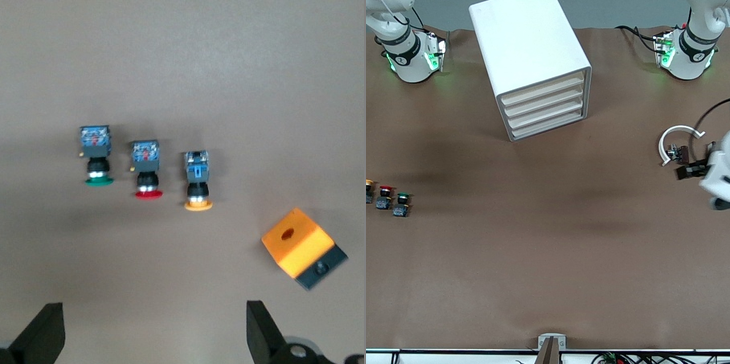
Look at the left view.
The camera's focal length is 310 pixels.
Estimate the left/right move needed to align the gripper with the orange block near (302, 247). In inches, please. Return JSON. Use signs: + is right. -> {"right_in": 6.9}
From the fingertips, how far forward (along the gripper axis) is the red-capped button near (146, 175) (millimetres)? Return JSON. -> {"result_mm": 257}
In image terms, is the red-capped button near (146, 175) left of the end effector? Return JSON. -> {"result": true}
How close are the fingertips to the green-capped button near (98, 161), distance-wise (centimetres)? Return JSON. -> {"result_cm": 27.7}
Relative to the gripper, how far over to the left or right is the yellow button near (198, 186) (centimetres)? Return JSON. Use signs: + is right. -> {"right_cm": 4.4}
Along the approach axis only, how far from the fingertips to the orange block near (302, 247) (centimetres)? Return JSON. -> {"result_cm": 22.6}
